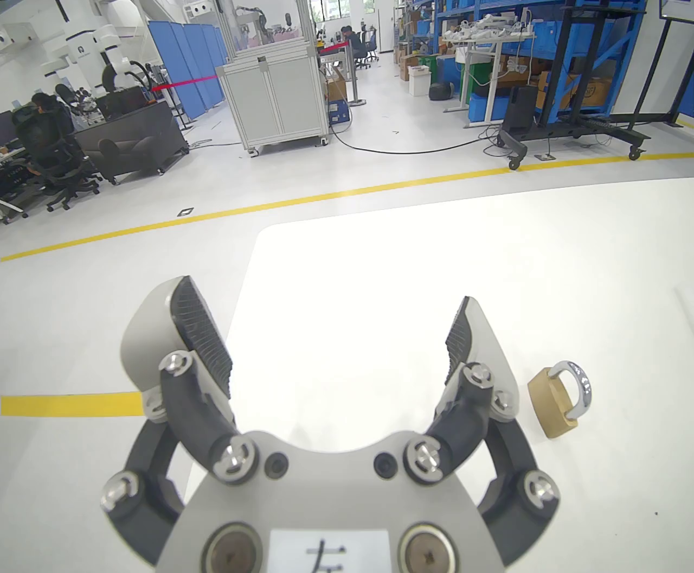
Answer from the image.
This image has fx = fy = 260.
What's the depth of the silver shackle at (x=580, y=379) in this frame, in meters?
0.170 m
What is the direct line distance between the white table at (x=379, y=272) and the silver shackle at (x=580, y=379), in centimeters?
23.4 cm
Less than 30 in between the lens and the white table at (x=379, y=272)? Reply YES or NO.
YES
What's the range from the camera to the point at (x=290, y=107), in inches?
99.3 in
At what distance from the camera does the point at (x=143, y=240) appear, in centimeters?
199.4 cm
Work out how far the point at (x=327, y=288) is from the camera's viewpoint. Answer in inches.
13.8 in
